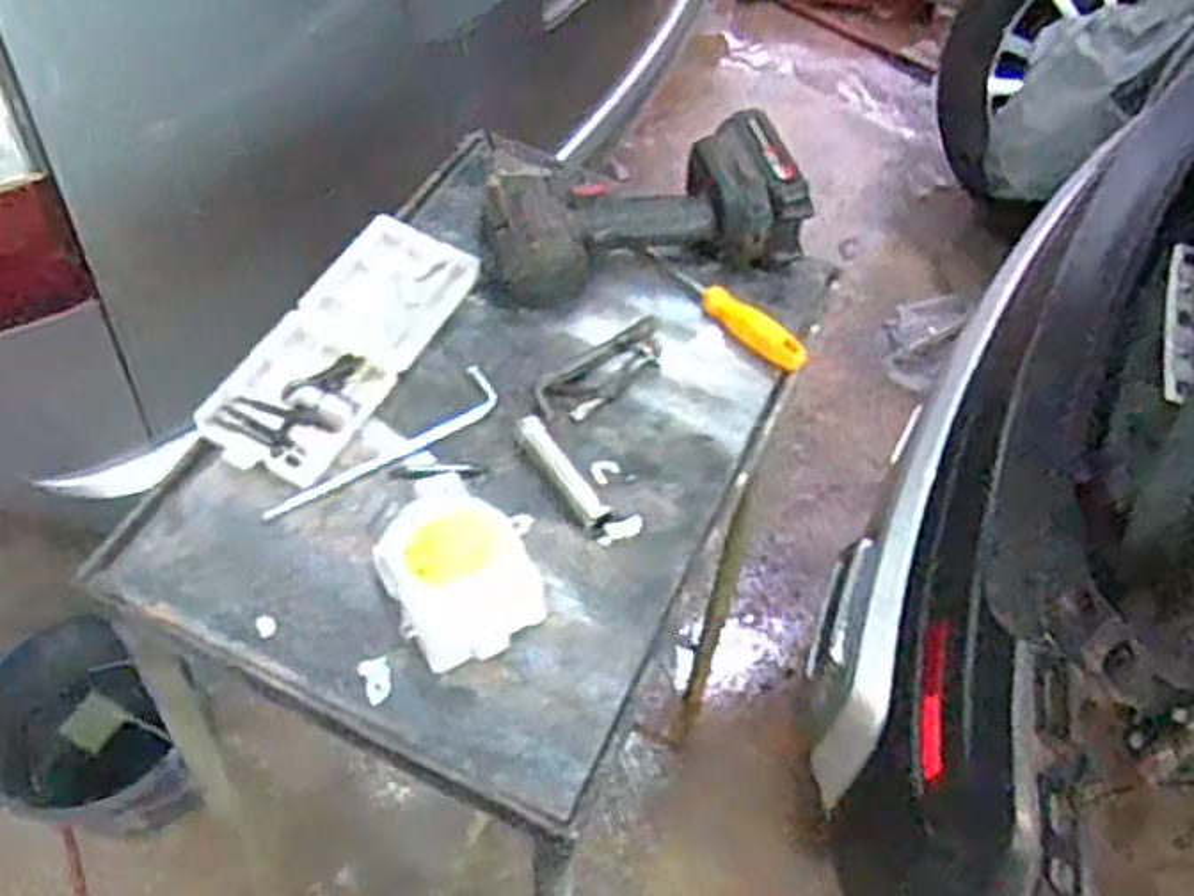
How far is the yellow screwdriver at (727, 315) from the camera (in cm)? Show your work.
Opposite edges: (646, 248), (803, 366)
Actual span across the line of sight ~ 14.5 cm
Span in the image = sqrt((803 - 646)**2 + (366 - 248)**2) = 196 px
Focal length ~ 1060 px
Distance from the camera = focal length * actual span / span in the image = 1060 * 14.5 / 196 = 78.4 cm
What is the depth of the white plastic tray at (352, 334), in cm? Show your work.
Opposite edges: (444, 242), (237, 467)
Actual span across the line of sight ~ 21.3 cm
Span in the image = sqrt((444 - 237)**2 + (467 - 242)**2) = 306 px
Distance from the camera = focal length * actual span / span in the image = 1060 * 21.3 / 306 = 73.8 cm
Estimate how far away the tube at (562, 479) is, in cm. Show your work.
Opposite edges: (518, 420), (600, 523)
Actual span across the line of sight ~ 8.5 cm
Span in the image = sqrt((600 - 518)**2 + (523 - 420)**2) = 132 px
Distance from the camera = focal length * actual span / span in the image = 1060 * 8.5 / 132 = 68.3 cm
